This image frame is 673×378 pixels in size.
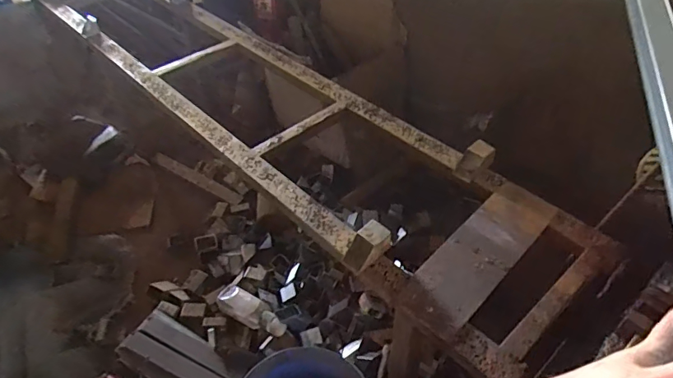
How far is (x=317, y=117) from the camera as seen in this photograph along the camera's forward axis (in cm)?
103.1

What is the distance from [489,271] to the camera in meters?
0.740

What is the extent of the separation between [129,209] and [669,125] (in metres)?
1.309

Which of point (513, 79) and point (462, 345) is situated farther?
point (513, 79)

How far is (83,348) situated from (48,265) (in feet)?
1.021

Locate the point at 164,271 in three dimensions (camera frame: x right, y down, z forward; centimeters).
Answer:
(-47.3, 22.8, 131.9)

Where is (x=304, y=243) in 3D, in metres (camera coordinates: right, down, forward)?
(-0.080, 0.139, 1.212)

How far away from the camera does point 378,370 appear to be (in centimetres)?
102.2

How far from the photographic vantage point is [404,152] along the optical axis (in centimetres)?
140.5

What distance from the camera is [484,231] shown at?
785 mm

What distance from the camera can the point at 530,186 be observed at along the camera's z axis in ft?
4.239

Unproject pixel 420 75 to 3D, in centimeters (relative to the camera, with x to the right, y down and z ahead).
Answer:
(25.7, -34.7, 145.6)

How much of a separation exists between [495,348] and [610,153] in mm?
719

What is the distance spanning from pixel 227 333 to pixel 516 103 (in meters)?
0.942

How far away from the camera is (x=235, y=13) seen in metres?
1.641

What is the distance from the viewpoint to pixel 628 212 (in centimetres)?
98.3

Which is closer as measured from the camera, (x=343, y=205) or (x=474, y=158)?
(x=474, y=158)

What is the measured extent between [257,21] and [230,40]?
0.366m

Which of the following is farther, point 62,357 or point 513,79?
point 513,79

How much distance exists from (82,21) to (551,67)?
1294mm

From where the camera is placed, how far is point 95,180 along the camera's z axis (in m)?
1.448

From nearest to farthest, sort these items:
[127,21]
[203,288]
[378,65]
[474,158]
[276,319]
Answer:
[474,158] → [276,319] → [203,288] → [378,65] → [127,21]

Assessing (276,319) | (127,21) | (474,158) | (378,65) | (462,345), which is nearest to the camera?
(462,345)
